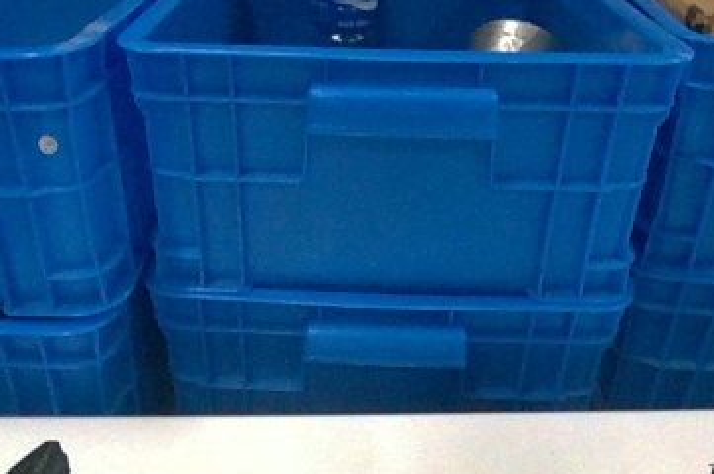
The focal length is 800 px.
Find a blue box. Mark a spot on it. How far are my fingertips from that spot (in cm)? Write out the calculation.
Where the fingertips would meet: at (403, 452), depth ≈ 10.0 cm
Blue box: at (420, 164), depth ≈ 45.4 cm
Forward = object depth - fingertip depth = 45.4 - 10.0 = 35.4 cm
Right of the fingertips ≈ 4.0 cm
Down from the fingertips ≈ -8.3 cm
Straight-line distance = √(forward² + right² + down²) = √(35.4² + 4.0² + (-8.3)²) = 36.6 cm
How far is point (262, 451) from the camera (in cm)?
45.7
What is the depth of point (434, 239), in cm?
48.3
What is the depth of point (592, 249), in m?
0.485
